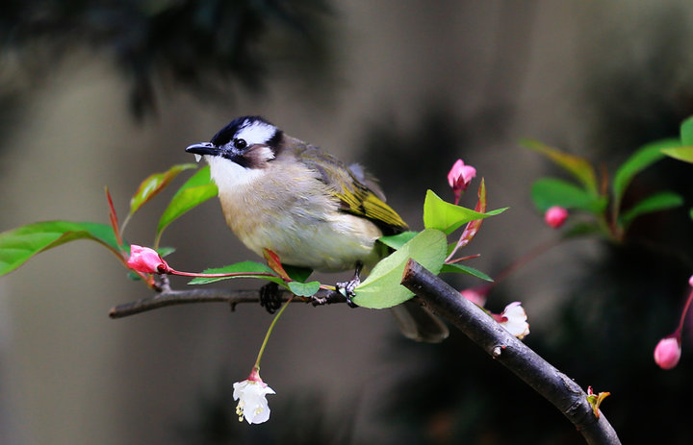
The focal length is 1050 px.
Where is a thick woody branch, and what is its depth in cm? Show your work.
Location: (209, 297)
Endpoints: (109, 312), (338, 293)
Size in the image = √((338 - 109)² + (312 - 293)²) = 230 px
Actual size ≈ 12.2 cm
Distance from the camera = focal length × actual size / size in the image = 1050 × 12.2 / 230 = 55.7 cm
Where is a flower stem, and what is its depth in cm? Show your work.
Location: (269, 333)
Endpoints: (253, 368), (292, 295)
Size in the image = √((292 - 253)² + (368 - 295)²) = 83 px
Actual size ≈ 3.9 cm
Distance from the camera = focal length × actual size / size in the image = 1050 × 3.9 / 83 = 49.3 cm
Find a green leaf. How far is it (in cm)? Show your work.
Location: (239, 270)
Endpoints: (188, 283), (283, 280)
Size in the image = √((283 - 188)² + (283 - 280)²) = 95 px
Actual size ≈ 4.7 cm
Distance from the camera = focal length × actual size / size in the image = 1050 × 4.7 / 95 = 51.9 cm
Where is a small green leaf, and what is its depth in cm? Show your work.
Location: (394, 270)
Endpoints: (359, 305), (444, 234)
Size in the image = √((444 - 359)² + (305 - 234)²) = 111 px
Actual size ≈ 5.0 cm
Distance from the camera = focal length × actual size / size in the image = 1050 × 5.0 / 111 = 47.3 cm
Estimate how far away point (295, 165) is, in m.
0.689
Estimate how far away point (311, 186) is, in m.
0.669
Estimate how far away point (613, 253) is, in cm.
77.6
